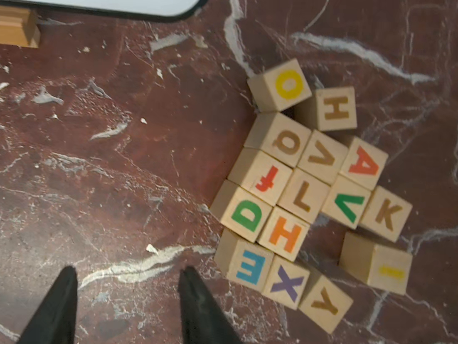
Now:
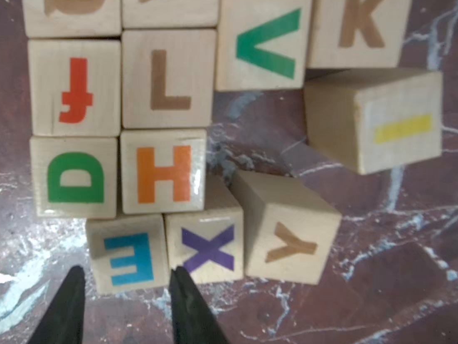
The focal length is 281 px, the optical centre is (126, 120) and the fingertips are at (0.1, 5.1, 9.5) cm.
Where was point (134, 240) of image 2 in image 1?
[257, 258]
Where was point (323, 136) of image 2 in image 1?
[350, 261]
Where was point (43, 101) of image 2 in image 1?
[253, 175]
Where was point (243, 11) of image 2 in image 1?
[343, 185]
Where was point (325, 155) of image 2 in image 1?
[347, 272]
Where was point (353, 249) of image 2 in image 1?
[342, 342]
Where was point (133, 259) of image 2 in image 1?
[252, 268]
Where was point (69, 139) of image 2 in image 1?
[254, 196]
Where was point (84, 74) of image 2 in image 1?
[274, 174]
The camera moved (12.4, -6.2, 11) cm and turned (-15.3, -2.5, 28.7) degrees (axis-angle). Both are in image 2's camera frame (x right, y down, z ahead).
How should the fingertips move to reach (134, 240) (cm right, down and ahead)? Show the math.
Same point in image 1: (257, 258)
Lens distortion: small
Corrected for the turn = (257, 258) rotated by (15.3, 2.5, -28.7) degrees = (295, 102)
Shift in x = 295 − 134 = 161 px
Pixels from centre = 295 − 126 = 169 px
Depth = (focal length × move right − pixels from centre × move ahead) ÷ shift = (281 × 12.4 − 169 × 11) ÷ 161 = (3484.4 − 1859) ÷ 161 = 1625.4 ÷ 161 = 10.1 cm
Right of the camera ≈ 0.3 cm
Down from the camera ≈ 4.0 cm
Offset = (right, down, depth) − fingertips = (0.3, 4.0, 10.1) − (0.1, 5.1, 9.5) = (0.2, -1.1, 0.6) cm
Between the fingers? maybe
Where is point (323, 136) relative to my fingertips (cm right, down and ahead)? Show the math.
Same point in image 1: (350, 261)
Lens distortion: small, but non-square pixels can throw off triangulation
Depth ≈ 11.8 cm
Right of the camera = (x − centre x) × depth ÷ focal length = (323 − 126) × 11.8 ÷ 281 = 8.3 cm
Down from the camera = (y − centre y) × depth ÷ focal length = (136 − 120) × 11.8 ÷ 281 = 0.7 cm
Offset = (right, down, depth) − fingertips = (8.3, 0.7, 11.8) − (0.1, 5.1, 9.5) = (8.2, -4.4, 2.3) cm
Between the fingers? no
